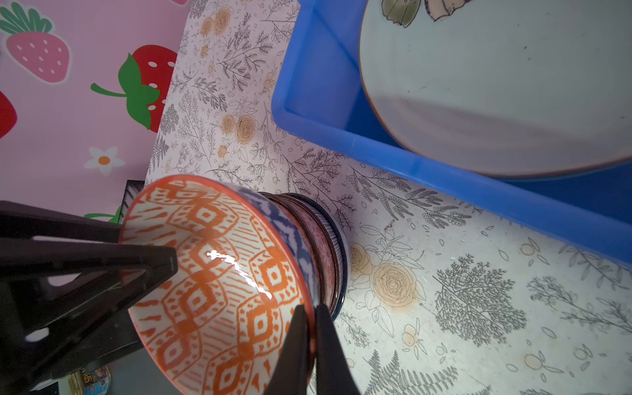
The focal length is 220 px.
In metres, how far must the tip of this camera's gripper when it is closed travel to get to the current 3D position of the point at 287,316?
0.05

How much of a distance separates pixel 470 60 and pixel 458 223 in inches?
4.46

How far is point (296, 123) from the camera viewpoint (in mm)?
147

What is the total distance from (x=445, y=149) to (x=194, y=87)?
408mm

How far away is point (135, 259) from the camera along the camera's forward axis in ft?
0.38

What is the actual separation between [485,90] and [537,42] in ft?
0.11

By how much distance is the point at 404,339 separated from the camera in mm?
198

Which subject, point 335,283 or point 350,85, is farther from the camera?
point 350,85

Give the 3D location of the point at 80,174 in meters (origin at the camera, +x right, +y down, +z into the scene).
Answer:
(-0.467, -0.033, 0.446)

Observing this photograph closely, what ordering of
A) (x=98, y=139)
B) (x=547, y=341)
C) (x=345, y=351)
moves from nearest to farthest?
(x=547, y=341), (x=345, y=351), (x=98, y=139)

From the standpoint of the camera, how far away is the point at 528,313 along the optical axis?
15.7 cm

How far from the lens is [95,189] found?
476 millimetres

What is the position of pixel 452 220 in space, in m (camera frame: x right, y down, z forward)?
(0.116, 0.022, 0.183)

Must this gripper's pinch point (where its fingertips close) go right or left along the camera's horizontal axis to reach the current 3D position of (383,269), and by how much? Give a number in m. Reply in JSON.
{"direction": "right", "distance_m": 0.068}

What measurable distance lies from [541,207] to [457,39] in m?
0.13

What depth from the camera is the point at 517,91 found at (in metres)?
0.14

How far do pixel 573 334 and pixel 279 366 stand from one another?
0.665 ft

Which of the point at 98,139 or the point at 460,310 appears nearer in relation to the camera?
the point at 460,310

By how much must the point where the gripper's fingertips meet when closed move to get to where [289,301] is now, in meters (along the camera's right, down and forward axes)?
(-0.013, 0.014, 0.045)

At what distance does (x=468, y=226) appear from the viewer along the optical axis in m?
0.18

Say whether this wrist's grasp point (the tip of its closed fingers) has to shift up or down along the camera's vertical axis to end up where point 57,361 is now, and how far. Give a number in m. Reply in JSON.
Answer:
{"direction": "down", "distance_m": 0.022}

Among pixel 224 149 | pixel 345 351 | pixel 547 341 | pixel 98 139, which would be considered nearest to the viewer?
pixel 547 341

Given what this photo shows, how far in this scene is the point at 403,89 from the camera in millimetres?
170

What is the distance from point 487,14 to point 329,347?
0.21 meters

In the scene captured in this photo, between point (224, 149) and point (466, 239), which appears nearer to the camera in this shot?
point (466, 239)

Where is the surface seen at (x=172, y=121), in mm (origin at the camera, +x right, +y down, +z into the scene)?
(-267, -127, 424)

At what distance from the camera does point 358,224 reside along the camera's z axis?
22.5 centimetres
